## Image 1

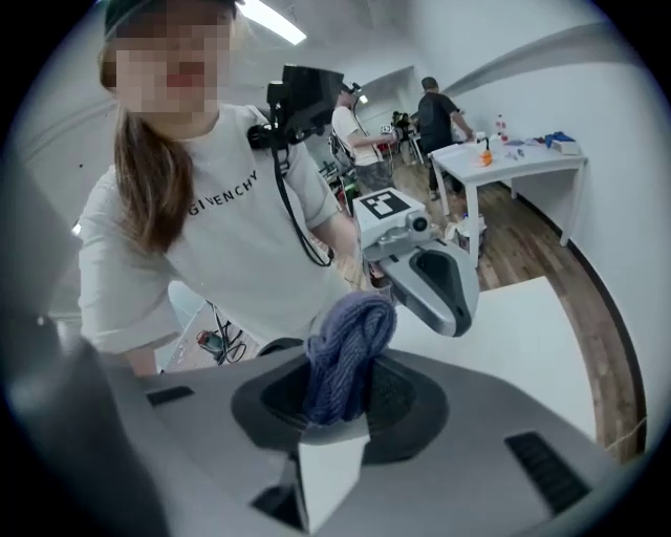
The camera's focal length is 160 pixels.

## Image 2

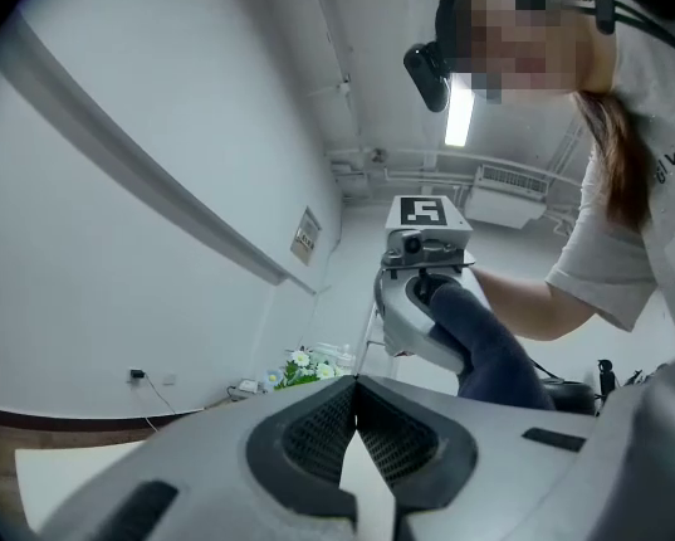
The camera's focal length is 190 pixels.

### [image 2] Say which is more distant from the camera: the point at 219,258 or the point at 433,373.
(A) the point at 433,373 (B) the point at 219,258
A

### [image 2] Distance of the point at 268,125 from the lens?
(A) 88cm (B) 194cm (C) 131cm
C

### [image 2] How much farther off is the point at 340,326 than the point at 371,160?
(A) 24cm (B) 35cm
B

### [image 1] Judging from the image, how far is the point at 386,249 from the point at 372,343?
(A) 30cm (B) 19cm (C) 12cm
C

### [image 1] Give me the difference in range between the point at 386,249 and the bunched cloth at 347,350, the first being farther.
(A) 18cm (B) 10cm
B

